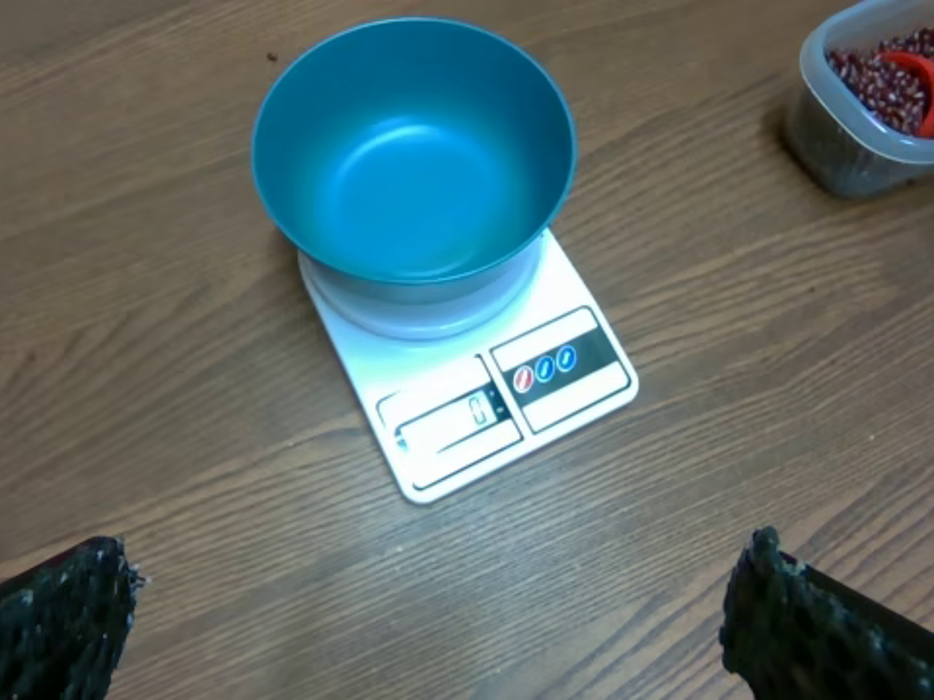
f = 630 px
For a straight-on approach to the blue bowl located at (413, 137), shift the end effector 0.017m to the left and 0.018m up.
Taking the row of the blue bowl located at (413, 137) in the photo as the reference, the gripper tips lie below it.
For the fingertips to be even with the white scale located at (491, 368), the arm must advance 0.254m.
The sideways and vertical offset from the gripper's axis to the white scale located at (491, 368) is 0.030m to the right and 0.098m down.
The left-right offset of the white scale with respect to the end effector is 0.030m to the right.
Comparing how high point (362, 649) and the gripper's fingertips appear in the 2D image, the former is lower.
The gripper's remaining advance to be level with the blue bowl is 0.345m.
